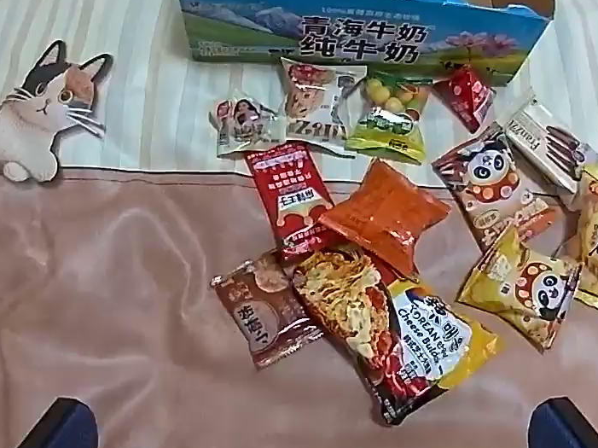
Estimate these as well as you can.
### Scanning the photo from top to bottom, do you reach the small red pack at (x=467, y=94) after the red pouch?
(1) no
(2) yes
(1) no

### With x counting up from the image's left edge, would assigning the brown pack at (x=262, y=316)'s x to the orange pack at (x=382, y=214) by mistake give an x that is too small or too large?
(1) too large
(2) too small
(2) too small

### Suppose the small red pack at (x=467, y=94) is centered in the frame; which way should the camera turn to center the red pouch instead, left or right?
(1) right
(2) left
(2) left

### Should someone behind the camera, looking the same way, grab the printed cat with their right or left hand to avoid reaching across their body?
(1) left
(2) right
(1) left

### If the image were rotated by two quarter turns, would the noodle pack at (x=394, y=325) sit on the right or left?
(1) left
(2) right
(1) left

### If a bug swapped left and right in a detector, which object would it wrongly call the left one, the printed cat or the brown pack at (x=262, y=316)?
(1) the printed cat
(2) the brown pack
(2) the brown pack

